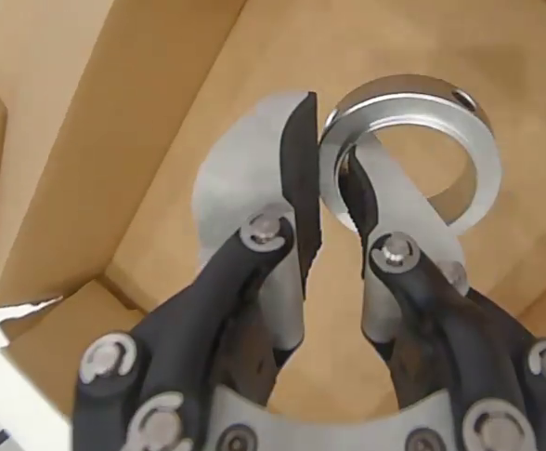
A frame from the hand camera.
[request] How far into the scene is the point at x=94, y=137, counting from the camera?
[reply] 22.8 centimetres
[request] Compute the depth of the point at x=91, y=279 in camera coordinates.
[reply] 32.4 centimetres
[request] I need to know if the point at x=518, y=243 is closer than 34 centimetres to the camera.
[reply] yes
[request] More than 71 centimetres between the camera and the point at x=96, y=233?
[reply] no
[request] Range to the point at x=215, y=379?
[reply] 7.4 centimetres
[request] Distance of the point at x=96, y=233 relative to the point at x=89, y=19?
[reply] 13.4 centimetres
